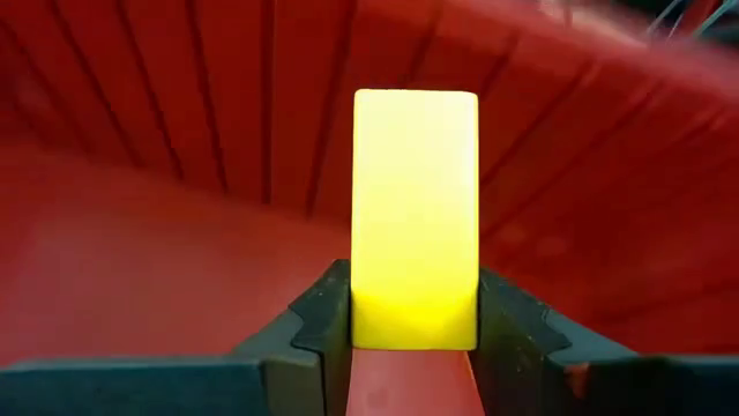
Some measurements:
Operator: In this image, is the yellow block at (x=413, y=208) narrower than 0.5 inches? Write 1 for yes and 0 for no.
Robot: 0
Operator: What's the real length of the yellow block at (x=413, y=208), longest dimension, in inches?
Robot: 2.5
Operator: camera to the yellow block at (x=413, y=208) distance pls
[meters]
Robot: 0.091
